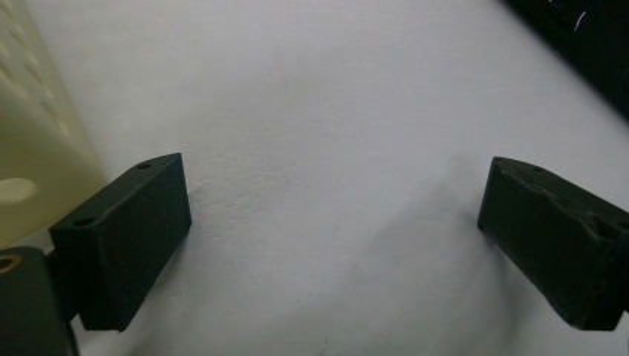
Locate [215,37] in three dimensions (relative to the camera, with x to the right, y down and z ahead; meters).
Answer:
(-0.040, -0.057, 0.131)

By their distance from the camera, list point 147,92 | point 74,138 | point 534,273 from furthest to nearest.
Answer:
point 147,92, point 74,138, point 534,273

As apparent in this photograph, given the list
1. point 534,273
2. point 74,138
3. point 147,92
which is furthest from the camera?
point 147,92

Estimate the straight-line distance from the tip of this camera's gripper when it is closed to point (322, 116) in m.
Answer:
0.019

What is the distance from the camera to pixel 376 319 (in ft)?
0.288

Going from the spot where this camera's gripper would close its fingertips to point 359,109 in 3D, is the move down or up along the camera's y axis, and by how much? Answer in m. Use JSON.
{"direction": "up", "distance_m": 0.021}

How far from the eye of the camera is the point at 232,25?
13.4cm

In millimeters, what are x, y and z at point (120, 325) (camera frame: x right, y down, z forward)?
(-38, 29, 63)

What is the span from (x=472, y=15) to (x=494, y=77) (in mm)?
36

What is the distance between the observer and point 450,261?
95mm

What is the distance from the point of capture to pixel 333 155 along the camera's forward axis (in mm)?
109

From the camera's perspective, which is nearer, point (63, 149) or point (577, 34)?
point (63, 149)

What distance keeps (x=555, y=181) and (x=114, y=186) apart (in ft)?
0.325

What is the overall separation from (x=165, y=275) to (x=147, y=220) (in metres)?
0.026

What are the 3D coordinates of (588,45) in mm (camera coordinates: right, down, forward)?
(107, -52, 125)

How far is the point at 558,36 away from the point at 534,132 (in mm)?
51

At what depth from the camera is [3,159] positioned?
7.1 centimetres

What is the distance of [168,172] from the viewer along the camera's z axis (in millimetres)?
82

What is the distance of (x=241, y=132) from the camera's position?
0.112 metres

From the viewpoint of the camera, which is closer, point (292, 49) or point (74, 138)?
point (74, 138)

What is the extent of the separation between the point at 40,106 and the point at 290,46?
8.4cm

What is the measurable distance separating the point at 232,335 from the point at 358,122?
0.257ft

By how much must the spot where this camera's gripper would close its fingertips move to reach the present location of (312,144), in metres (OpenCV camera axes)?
(-0.006, -0.007, 0.003)

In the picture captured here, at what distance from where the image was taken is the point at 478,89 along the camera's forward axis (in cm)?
12.4

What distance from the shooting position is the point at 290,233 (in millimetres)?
97

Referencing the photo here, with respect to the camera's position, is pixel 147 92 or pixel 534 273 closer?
pixel 534 273

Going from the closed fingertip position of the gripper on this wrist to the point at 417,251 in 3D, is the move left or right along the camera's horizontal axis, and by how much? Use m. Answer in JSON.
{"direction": "right", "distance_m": 0.026}
